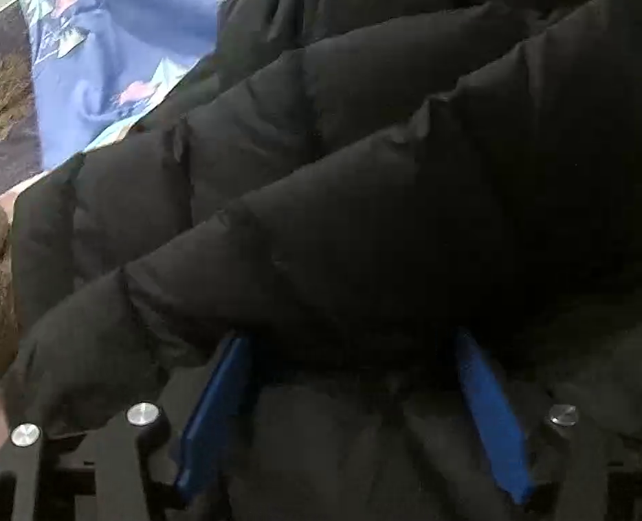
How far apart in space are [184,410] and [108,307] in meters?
0.050

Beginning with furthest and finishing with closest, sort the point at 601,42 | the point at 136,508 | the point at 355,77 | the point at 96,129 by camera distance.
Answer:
the point at 96,129
the point at 355,77
the point at 601,42
the point at 136,508

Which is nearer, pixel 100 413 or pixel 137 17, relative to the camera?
pixel 100 413

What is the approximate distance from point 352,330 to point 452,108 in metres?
0.057

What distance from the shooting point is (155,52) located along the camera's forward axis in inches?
31.76

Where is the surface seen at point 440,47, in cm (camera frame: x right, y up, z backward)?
(3.0, 5.5, -9.6)

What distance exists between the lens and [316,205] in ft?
0.311

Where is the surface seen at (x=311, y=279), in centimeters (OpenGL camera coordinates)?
(-0.2, -0.4, -9.8)

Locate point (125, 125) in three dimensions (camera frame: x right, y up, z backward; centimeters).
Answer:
(-36.7, 24.3, -69.7)

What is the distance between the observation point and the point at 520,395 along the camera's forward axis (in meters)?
0.072

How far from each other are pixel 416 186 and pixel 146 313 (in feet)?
0.256

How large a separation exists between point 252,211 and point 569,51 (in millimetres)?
86

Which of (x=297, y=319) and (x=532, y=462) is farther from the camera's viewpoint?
(x=297, y=319)

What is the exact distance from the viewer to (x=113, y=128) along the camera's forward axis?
2.357 ft

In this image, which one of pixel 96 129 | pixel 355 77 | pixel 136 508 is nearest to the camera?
pixel 136 508

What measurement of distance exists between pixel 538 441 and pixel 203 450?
2.36 inches

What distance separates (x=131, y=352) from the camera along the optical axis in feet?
0.351

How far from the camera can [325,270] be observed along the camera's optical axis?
97 millimetres

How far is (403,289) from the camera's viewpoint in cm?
9.7

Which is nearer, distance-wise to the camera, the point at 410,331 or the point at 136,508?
the point at 136,508

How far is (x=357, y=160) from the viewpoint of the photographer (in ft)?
0.304

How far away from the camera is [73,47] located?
0.764 meters
